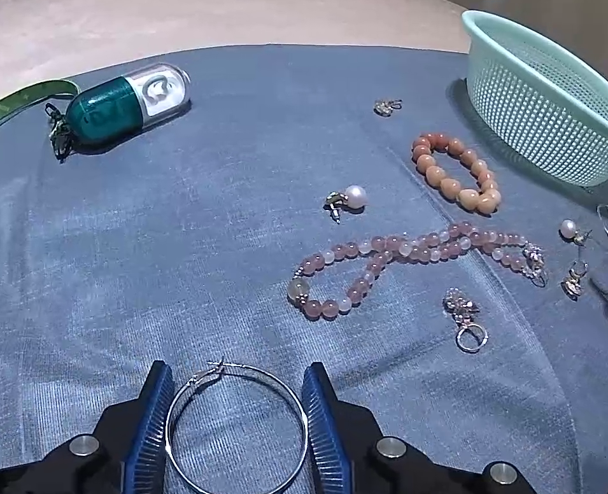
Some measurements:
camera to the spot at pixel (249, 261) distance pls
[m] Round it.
0.16
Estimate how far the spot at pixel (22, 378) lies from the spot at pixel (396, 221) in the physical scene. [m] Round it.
0.18
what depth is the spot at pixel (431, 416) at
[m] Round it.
0.13
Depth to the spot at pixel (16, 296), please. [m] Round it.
0.13
